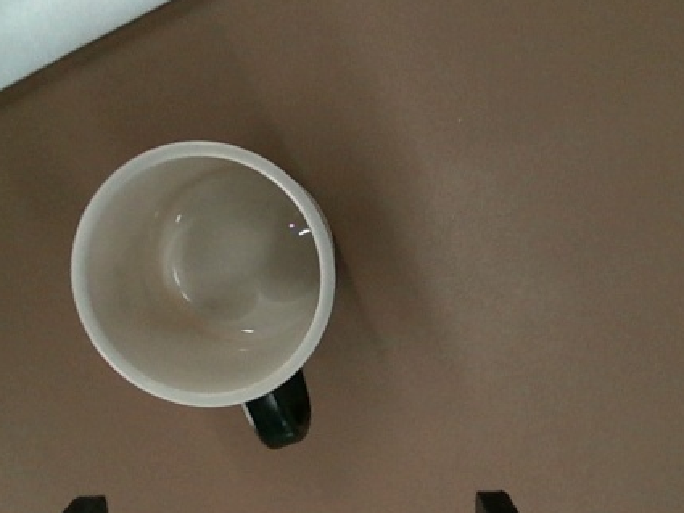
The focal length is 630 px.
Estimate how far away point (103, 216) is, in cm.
23.7
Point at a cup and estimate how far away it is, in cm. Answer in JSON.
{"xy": [205, 253], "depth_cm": 30.6}
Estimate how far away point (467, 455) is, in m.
0.309
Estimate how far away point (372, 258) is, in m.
0.301
